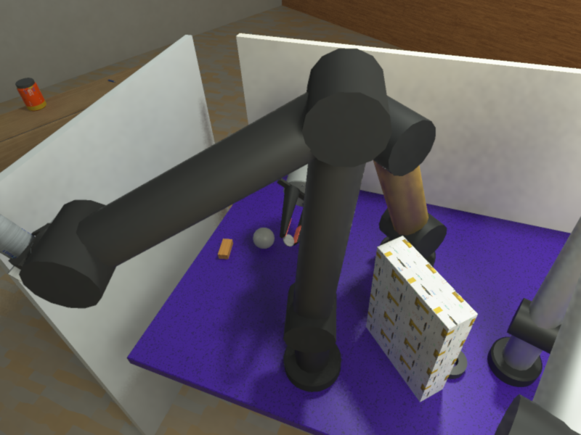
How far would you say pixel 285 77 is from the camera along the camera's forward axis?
3.698 feet

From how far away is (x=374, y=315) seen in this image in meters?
0.90

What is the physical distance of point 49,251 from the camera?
18.33 inches

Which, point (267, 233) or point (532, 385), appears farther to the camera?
point (267, 233)

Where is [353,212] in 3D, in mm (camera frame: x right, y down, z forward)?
(82, -6, 558)

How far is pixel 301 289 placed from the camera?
26.49 inches

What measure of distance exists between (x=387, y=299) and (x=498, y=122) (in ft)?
1.71

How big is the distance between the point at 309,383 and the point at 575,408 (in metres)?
0.59

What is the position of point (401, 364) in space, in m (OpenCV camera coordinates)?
(0.222, 0.295, 0.856)

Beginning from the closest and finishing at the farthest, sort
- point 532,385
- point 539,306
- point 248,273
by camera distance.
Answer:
point 539,306
point 532,385
point 248,273

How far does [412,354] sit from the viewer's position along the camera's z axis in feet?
2.60

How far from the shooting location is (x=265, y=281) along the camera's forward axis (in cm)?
106.7

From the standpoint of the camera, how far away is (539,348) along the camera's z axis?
0.76 m

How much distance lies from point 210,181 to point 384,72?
710mm

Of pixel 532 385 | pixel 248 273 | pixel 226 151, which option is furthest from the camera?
pixel 248 273

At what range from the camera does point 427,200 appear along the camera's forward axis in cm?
122.9

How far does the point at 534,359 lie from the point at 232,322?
624 millimetres

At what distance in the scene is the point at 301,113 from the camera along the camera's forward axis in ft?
1.46

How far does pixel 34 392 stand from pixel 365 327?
1.37 metres

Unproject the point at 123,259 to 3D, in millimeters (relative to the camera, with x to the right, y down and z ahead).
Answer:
(-198, 50, 503)

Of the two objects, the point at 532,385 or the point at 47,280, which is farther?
the point at 532,385

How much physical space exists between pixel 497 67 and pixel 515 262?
18.75 inches
